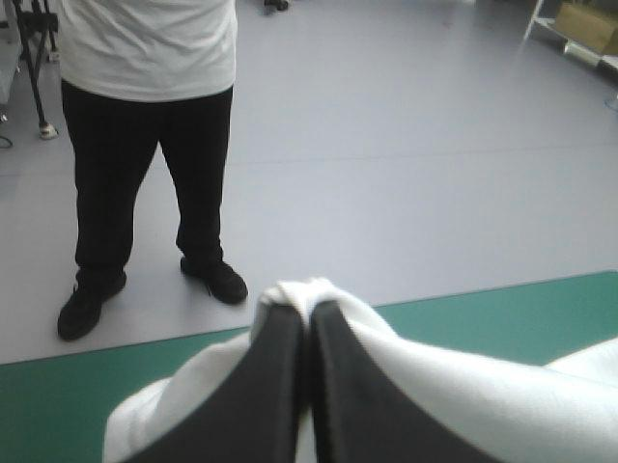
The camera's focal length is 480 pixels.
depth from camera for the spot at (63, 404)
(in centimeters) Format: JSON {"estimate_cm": 48.5}
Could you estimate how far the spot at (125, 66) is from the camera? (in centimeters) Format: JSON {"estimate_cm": 88.4}
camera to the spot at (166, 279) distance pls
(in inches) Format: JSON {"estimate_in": 57.2}
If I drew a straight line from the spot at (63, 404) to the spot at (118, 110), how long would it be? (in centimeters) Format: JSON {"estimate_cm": 60.2}
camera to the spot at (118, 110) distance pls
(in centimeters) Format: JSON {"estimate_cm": 93.1}
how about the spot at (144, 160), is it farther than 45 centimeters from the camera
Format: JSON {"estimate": true}
